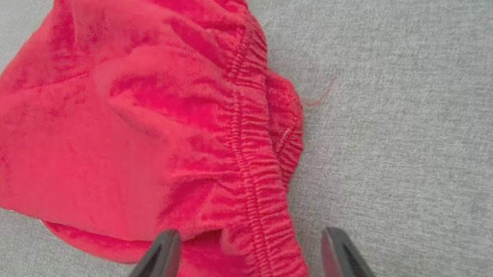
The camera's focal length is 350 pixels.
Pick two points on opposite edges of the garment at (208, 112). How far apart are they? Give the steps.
Real size ≈ 12.4 cm
Edges: (124, 261), (259, 25)
Size in pixels = √((259 - 124)² + (261 - 25)²) = 272 px
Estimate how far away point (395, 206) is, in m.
0.141
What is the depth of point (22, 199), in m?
0.204
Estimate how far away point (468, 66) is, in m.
0.150
